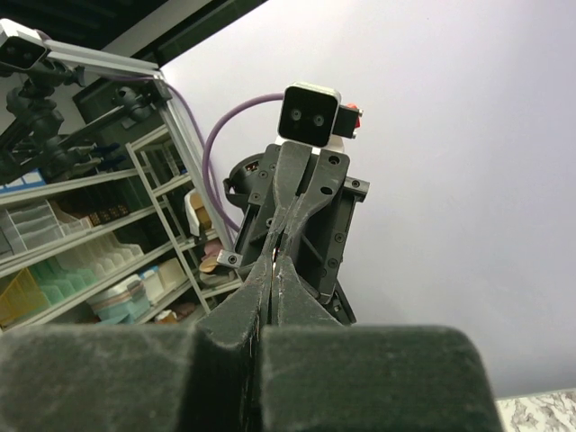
> What's the depth to point (82, 63)? Answer in a sentence.
The image puts point (82, 63) at a depth of 23.1 inches.
> What's the depth to point (24, 127)? Answer in a sentence.
The image puts point (24, 127) at a depth of 19.2 inches.
> What's the depth to point (142, 375)? Answer in a sentence.
The image puts point (142, 375) at a depth of 1.2 inches.
